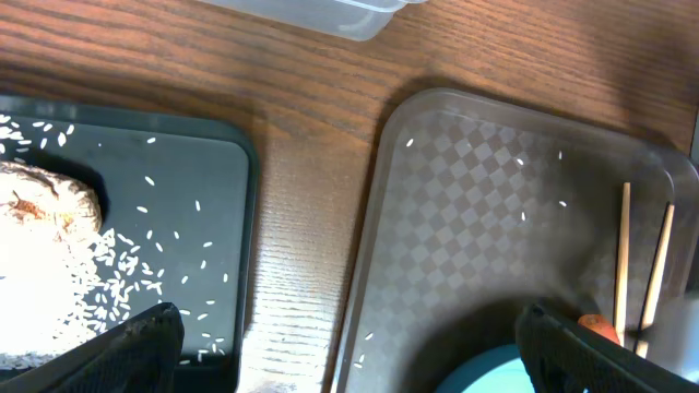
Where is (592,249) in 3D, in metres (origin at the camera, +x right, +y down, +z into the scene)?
(0.211, 0.046, 0.309)

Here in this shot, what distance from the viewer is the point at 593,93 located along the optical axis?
30.0 cm

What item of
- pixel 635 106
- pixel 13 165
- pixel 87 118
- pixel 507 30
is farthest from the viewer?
pixel 635 106

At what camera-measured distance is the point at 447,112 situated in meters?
0.28

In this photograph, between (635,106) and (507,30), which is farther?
(635,106)

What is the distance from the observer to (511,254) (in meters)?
0.30

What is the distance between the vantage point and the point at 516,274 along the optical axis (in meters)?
0.30

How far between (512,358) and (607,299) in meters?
0.12

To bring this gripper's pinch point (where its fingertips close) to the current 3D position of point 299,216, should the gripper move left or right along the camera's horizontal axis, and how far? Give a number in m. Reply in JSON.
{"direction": "left", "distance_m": 0.038}

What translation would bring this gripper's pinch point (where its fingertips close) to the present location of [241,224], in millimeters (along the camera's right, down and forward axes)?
(-79, -14, 161)

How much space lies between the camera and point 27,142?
229mm

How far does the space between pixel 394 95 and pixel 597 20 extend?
0.19 m

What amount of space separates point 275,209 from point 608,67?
0.997 ft

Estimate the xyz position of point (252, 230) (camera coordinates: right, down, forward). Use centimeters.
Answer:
(-7.3, 2.4, 26.0)

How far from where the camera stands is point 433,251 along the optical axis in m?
0.28

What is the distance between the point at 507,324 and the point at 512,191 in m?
0.11

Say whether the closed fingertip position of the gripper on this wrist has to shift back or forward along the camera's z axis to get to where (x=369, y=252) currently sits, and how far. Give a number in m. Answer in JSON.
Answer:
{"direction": "forward", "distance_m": 0.179}

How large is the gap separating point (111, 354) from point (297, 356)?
22.6 cm

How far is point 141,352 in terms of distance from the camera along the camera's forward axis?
0.08m

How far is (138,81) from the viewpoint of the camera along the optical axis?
0.24m

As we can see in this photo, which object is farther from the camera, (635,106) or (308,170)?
(635,106)

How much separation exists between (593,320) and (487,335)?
9.5 cm

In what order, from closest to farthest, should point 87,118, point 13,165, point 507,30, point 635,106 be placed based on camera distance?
1. point 13,165
2. point 87,118
3. point 507,30
4. point 635,106

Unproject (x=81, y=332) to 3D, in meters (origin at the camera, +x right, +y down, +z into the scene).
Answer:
(-0.188, 0.094, 0.243)

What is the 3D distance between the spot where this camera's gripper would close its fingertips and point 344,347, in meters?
0.20

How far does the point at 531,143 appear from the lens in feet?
0.95
